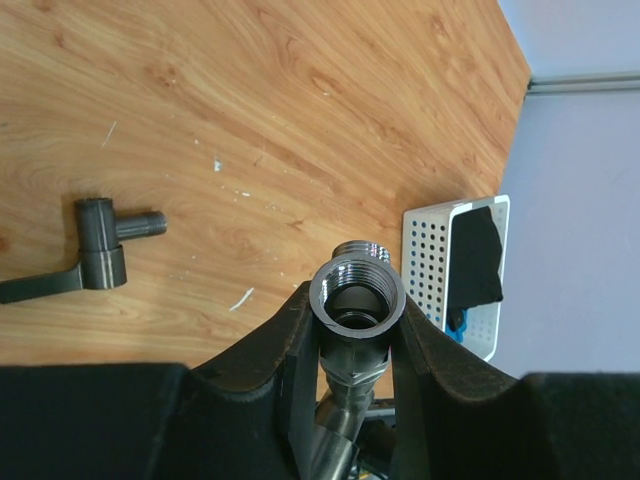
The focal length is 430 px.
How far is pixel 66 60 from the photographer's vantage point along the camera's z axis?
1.021ft

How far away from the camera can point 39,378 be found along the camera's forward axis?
0.036m

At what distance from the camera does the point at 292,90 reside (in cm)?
45.0

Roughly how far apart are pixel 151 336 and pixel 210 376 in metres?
0.343

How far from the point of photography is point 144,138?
35.5 centimetres

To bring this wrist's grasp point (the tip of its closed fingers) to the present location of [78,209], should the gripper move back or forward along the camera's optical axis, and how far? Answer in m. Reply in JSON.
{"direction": "forward", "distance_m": 0.167}

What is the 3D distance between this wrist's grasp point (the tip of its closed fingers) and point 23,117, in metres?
0.275

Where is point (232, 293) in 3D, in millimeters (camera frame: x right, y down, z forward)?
(-86, 53, 438)

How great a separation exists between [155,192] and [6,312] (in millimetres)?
131

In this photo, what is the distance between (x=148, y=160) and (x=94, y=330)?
14.1 centimetres

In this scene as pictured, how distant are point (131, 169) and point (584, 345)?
0.795 meters

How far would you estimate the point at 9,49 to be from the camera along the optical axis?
0.290 meters

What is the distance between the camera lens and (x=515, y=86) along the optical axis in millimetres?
843

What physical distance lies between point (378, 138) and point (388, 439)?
0.369 m

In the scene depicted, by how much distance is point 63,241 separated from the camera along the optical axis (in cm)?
32.8

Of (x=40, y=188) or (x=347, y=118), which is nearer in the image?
(x=40, y=188)

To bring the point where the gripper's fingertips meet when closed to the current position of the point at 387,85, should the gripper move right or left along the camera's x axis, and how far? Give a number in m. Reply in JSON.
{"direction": "right", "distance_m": 0.076}

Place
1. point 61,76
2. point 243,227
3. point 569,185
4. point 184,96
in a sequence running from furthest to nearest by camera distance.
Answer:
point 569,185
point 243,227
point 184,96
point 61,76

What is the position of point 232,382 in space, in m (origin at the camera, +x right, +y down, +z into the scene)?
(-0.014, 0.023, 0.072)

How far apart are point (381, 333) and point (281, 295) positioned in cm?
37.6

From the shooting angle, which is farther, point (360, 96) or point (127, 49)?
point (360, 96)

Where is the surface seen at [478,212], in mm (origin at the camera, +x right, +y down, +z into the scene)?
(250, -43, 661)

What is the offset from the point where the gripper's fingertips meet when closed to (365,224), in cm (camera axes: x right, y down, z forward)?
(4.8, -4.0, 42.2)

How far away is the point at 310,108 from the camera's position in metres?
0.472

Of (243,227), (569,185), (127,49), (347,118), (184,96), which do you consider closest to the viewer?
(127,49)

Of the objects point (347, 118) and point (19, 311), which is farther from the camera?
point (347, 118)

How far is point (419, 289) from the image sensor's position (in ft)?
2.021
